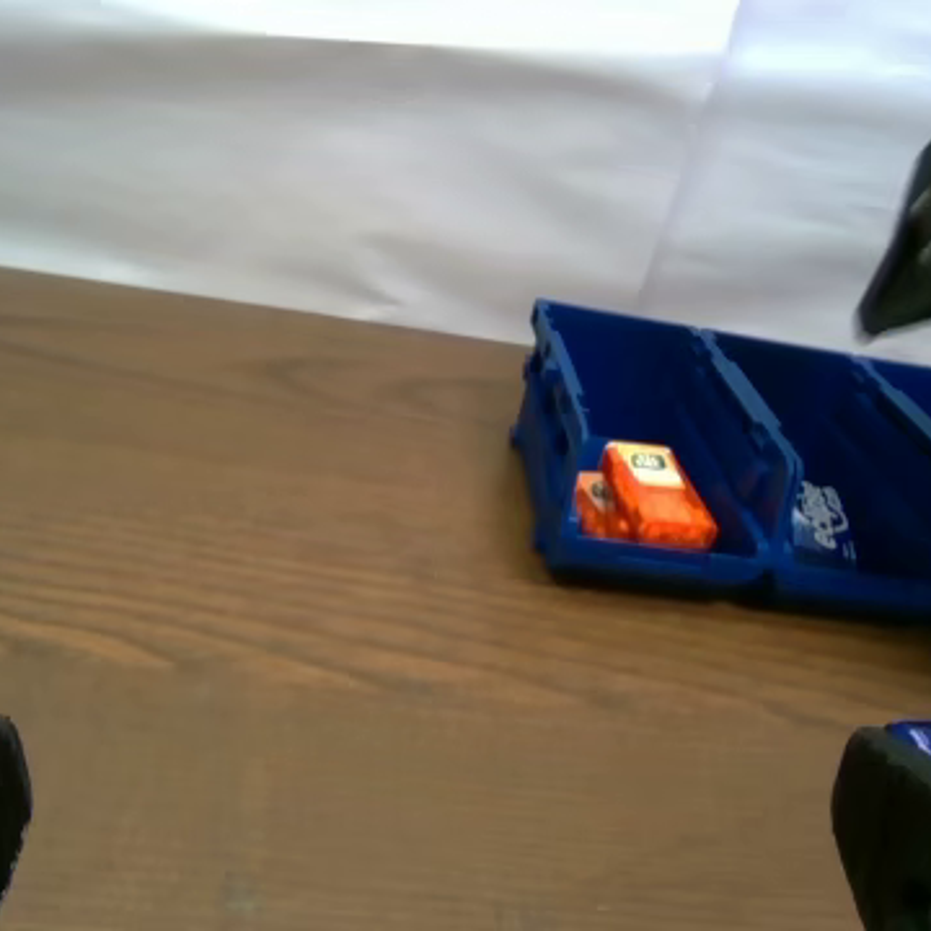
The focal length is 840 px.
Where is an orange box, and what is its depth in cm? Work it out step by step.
Location: (658, 505)
Edges: (620, 443), (684, 547)
Size in pixels = sqrt((684 - 620)**2 + (547 - 443)**2) = 122 px
Real size ~ 6.1 cm
Distance = focal length * real size / size in pixels = 840 * 6.1 / 122 = 42.0 cm
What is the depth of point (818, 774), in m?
0.324
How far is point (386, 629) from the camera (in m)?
0.350
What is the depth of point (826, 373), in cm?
48.9
